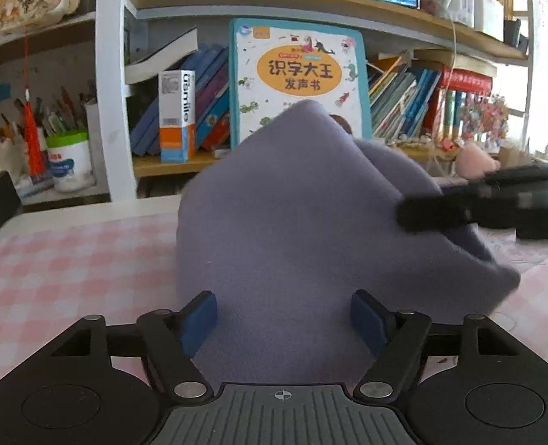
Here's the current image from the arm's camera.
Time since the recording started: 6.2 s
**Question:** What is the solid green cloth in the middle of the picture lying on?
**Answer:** The cloth is dark grey, not green; it's on a checked surface.

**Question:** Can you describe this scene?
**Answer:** A dark grey cloth is partly raised above a pale checked surface, with black gripper parts in front and shelves of books and other items behind.

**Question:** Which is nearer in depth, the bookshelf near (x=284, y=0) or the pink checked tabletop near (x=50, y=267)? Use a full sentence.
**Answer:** Of the bookshelf near (x=284, y=0) and the pink checked tabletop near (x=50, y=267), the shallower in depth is the pink checked tabletop.

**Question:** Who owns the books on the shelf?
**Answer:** The photo can't tell me that.

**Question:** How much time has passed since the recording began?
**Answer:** The recording began 6.2 seconds ago.

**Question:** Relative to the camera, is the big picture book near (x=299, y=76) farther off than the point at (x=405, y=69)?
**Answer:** no

